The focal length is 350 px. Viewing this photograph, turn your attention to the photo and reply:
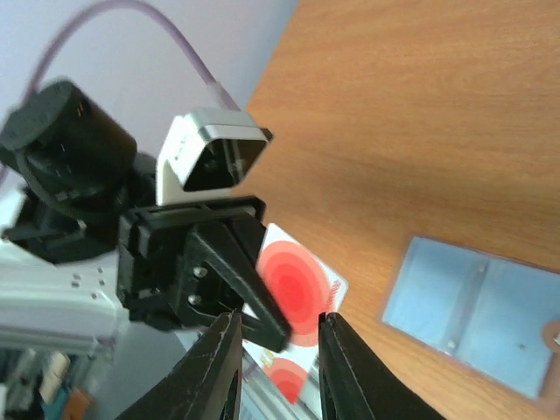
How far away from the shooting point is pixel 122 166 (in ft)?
0.775

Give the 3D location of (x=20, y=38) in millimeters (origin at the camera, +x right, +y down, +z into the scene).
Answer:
(-424, -280, 562)

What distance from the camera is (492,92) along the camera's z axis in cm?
36.1

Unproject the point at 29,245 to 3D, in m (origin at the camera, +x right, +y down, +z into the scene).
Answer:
(-0.202, 0.031, 0.277)

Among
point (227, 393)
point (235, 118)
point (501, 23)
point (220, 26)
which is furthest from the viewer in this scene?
point (220, 26)

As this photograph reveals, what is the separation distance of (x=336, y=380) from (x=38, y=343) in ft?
2.565

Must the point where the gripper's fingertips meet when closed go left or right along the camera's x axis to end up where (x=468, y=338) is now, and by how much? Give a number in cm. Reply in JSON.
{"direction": "right", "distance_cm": 16.2}

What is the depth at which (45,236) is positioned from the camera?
0.268 metres

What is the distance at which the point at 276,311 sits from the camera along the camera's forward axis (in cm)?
17.5

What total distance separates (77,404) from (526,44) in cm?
105.8

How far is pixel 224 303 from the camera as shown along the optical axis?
0.705 ft

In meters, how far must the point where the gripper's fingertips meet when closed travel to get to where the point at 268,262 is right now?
0.085

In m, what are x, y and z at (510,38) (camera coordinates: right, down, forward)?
(0.252, -0.183, 0.368)

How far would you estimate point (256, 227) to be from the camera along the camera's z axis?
21.6 centimetres

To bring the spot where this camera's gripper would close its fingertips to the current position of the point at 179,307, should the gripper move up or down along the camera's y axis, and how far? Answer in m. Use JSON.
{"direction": "down", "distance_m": 0.025}

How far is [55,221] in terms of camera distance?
0.857ft

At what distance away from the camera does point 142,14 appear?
2.151 feet

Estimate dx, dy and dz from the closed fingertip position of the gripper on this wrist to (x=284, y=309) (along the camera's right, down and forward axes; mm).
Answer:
(3, 18, 79)

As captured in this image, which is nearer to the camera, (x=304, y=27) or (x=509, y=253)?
(x=509, y=253)

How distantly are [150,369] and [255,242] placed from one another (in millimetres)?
559

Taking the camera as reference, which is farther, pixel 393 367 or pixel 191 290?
pixel 393 367

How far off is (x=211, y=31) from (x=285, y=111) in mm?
286

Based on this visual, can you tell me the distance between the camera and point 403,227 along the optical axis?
0.377 meters

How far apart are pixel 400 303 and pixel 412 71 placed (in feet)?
0.979

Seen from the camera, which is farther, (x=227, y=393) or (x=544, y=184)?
(x=544, y=184)

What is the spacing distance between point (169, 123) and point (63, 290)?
0.429 metres

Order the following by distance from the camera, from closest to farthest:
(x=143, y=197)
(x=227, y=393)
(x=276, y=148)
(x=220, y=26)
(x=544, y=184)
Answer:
(x=227, y=393) < (x=143, y=197) < (x=544, y=184) < (x=276, y=148) < (x=220, y=26)
